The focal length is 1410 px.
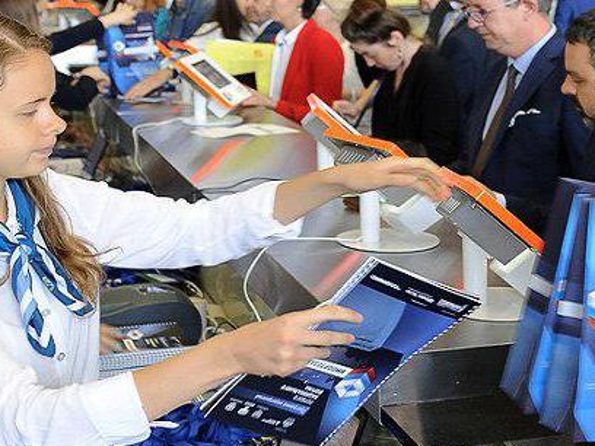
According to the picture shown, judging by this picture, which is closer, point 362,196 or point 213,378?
point 213,378

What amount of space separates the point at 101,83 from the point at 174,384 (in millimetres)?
6269

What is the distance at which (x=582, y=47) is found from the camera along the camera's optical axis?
3.06 m

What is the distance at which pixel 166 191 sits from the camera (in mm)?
5019

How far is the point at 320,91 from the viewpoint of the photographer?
664 centimetres

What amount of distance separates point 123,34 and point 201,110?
183 cm

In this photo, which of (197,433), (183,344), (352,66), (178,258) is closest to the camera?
(178,258)

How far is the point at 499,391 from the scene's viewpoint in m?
2.45

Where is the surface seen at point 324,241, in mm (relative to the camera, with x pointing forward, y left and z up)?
(3254, -63, -42)

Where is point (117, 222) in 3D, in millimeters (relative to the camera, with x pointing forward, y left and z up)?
(2499, 308, 2)

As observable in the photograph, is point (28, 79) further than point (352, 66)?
No

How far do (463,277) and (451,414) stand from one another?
517mm

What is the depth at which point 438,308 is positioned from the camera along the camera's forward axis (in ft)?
5.94

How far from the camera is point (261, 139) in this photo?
17.1 feet

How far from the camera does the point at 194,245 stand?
253 centimetres

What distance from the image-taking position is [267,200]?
2.55m

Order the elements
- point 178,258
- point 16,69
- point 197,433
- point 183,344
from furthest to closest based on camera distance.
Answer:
point 183,344, point 197,433, point 178,258, point 16,69

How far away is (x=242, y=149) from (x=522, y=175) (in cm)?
131

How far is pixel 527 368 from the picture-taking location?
2068 millimetres

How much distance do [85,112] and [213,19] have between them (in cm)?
110

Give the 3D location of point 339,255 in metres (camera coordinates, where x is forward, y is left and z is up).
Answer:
(3.08, -0.09, -0.07)

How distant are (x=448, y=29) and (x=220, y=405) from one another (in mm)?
5926

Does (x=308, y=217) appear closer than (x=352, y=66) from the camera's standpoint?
Yes
